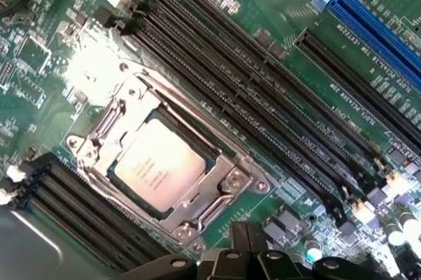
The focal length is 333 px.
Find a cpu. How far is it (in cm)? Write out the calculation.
Pixel: (156, 163)
Opposite edges: (132, 143), (186, 189)
Span in the image = √((186 − 132)² + (189 − 143)²) = 71 px
Physical span ≈ 3.8 cm
Depth = focal length × physical span ÷ span in the image = 333 × 3.8 ÷ 71 = 17.8 cm
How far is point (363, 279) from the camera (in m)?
0.097
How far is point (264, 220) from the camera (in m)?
0.182
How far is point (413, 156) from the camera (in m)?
0.155
